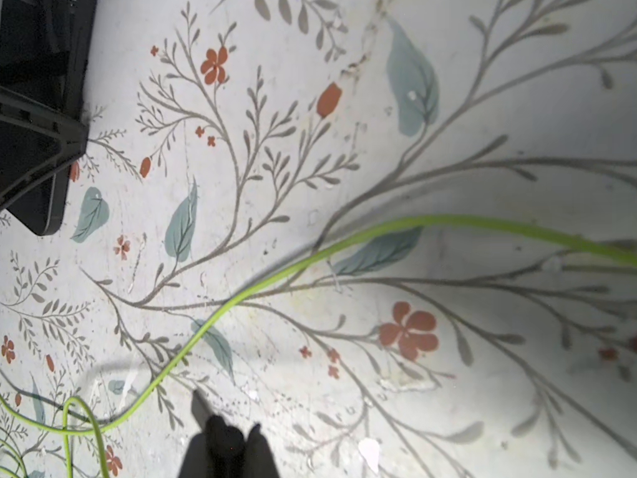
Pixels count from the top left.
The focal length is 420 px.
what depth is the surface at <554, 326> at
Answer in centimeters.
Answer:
Depth: 11.5 centimeters.
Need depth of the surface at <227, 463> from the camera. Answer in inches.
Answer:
I'd estimate 3.2 inches.
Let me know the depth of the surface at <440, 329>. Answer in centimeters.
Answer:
That's 12.6 centimeters.
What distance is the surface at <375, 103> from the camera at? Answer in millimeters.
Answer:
Somewhere near 126 millimeters.
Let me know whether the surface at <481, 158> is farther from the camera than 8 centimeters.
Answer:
Yes.
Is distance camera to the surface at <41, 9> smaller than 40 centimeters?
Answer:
Yes.
